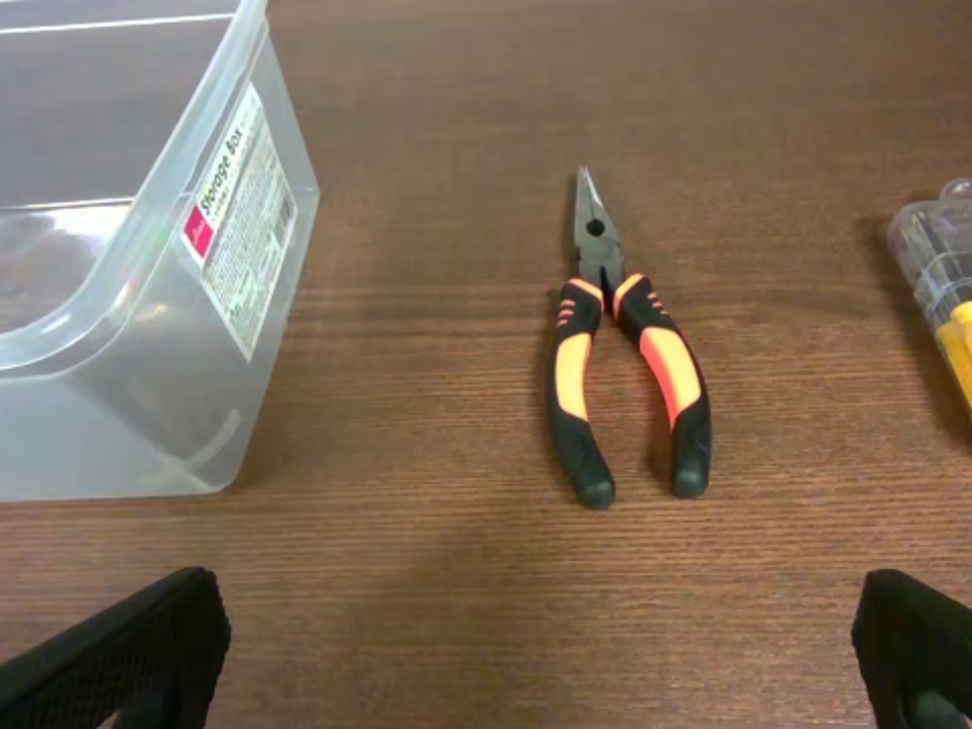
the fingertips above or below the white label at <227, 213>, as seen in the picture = below
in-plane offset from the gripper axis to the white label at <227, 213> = 0.102 meters to the left, 0.027 meters up
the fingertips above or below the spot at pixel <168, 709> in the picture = above
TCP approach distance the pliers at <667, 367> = 0.133 meters
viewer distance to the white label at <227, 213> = 0.213 meters
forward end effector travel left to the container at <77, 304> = 0.077 meters
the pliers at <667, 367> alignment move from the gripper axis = 0.044 meters to the right, 0.024 meters down
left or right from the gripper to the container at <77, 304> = left
